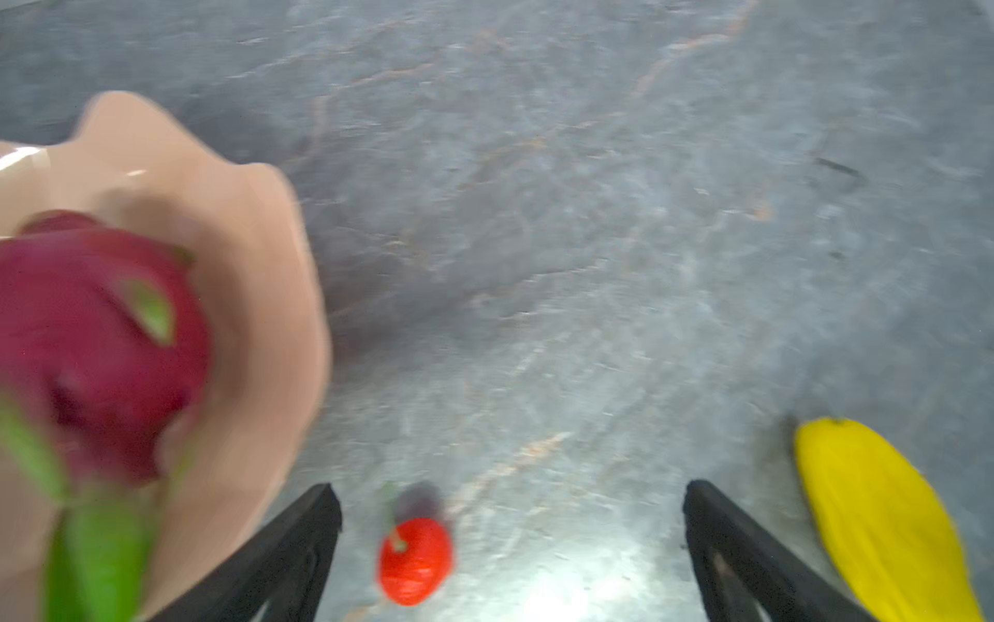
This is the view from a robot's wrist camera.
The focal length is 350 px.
Question: In the photo, is the peach fruit bowl at pixel (252, 257) further right or further left than the magenta dragon fruit at pixel (91, 333)?
Answer: right

Question: Determine whether a 22 cm forward translation of the gripper moves the fingertips beyond the point level with the peach fruit bowl at pixel (252, 257). Reply YES or NO.
Answer: YES

Question: Should the gripper move down or up in the image to stay away from the magenta dragon fruit at pixel (91, 333)?
Answer: down

Question: Would the fingertips end up beyond the magenta dragon fruit at pixel (91, 333) if the gripper moved forward exactly 5.5 cm? Reply YES or NO.
Answer: NO

